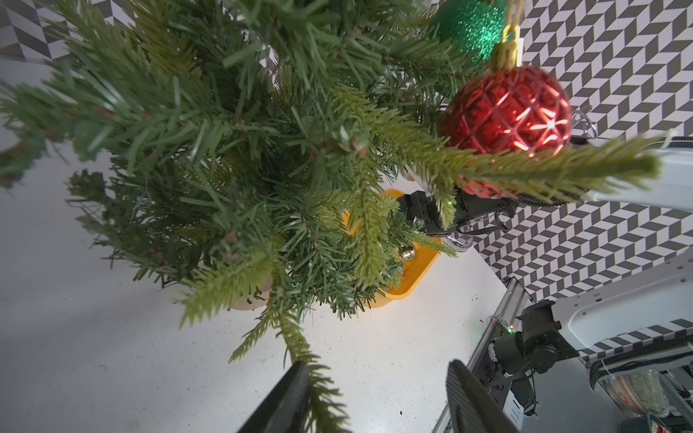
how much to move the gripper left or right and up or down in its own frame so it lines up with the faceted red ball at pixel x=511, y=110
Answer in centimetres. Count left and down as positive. [-5.8, -8.4]
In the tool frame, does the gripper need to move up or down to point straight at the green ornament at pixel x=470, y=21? up
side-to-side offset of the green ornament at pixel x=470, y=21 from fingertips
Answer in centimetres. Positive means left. -6.3
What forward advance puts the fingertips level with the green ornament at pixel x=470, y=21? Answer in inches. 4.6
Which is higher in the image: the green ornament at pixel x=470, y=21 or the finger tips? the green ornament at pixel x=470, y=21
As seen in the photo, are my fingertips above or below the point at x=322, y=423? above
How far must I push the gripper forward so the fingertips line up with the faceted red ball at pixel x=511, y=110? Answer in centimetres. 4.3
